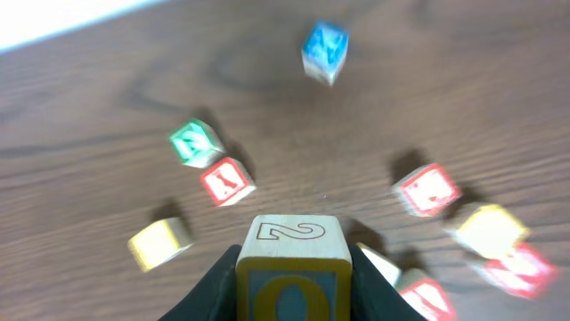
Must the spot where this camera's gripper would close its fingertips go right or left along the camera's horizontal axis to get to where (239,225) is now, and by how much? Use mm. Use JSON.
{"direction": "left", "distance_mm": 42}

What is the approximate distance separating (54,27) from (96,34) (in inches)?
1.94

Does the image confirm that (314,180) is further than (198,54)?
No

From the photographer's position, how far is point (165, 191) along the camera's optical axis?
10.62 inches

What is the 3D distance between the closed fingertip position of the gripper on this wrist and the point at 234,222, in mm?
172

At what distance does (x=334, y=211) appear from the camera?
25.2cm

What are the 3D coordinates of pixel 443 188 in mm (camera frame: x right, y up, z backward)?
(117, -21, -216)

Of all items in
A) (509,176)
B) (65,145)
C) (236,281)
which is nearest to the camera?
(236,281)

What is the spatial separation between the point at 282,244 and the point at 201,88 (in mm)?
232

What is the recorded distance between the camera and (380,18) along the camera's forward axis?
266mm

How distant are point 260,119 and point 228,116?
0.101 feet

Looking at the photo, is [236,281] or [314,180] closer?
[236,281]

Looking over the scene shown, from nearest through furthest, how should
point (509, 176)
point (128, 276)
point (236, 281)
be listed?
point (236, 281) → point (509, 176) → point (128, 276)

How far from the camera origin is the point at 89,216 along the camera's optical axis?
0.28 metres

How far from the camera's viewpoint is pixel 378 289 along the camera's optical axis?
0.07 m

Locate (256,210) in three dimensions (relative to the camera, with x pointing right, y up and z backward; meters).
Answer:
(-0.027, -0.045, -0.259)

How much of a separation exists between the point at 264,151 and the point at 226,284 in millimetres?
197

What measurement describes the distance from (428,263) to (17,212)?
1.279 feet

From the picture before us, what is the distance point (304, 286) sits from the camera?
0.239 feet

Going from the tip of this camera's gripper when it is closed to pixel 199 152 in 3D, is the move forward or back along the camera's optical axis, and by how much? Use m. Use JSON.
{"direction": "forward", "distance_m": 0.143}

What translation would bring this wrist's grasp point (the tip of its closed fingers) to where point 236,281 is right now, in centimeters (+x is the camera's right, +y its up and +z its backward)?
(-1.3, 0.1, 1.8)

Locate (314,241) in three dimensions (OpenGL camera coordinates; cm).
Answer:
(0.8, -2.3, -8.2)

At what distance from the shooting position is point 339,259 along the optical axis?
73 mm

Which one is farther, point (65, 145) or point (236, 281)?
point (65, 145)

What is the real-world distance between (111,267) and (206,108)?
6.79 inches

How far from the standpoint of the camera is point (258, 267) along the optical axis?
73 mm

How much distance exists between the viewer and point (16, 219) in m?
0.28
